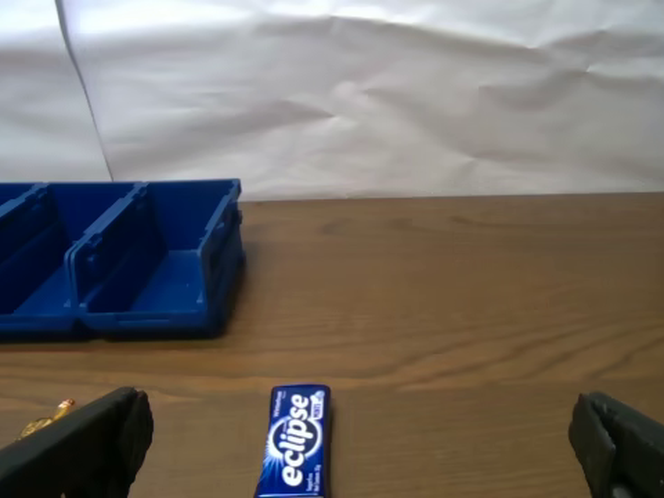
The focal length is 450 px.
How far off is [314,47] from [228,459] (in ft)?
1.400

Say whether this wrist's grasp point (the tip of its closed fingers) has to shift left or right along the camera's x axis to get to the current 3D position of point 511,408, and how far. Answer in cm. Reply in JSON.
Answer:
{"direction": "right", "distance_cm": 11.6}

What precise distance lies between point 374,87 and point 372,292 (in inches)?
10.08

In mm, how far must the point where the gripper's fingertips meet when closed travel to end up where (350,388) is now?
237

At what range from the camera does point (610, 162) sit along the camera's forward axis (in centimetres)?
59.5

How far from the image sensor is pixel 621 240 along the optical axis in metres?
0.506

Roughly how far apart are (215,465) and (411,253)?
29.3cm

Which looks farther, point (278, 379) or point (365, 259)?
point (365, 259)

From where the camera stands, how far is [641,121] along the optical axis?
0.564 m

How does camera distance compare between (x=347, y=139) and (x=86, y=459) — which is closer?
(x=86, y=459)

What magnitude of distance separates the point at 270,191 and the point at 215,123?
108mm

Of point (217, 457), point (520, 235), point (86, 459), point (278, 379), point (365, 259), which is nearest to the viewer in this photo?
point (86, 459)

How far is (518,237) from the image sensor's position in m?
0.519

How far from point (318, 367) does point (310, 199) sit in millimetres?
316

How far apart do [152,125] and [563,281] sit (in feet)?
1.636

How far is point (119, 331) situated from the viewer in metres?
0.370

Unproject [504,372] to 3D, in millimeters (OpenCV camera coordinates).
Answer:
(130, 94, 332)

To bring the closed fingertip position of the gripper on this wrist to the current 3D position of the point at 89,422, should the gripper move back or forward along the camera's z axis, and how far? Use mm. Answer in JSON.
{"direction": "back", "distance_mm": 20}

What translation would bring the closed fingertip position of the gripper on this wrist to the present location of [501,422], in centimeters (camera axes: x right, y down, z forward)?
(10.5, 8.4, 19.3)

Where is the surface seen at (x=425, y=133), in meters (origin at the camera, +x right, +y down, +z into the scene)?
(0.118, -0.146, 0.566)

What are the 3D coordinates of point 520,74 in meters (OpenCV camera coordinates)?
(0.228, -0.211, 0.530)

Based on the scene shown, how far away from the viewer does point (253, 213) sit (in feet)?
1.933

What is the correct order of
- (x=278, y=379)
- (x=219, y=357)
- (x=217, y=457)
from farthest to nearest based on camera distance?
1. (x=219, y=357)
2. (x=278, y=379)
3. (x=217, y=457)

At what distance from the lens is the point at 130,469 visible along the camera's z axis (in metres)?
0.092

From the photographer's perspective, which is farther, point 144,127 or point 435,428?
point 144,127

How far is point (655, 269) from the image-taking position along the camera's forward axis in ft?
1.476

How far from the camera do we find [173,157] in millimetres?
585
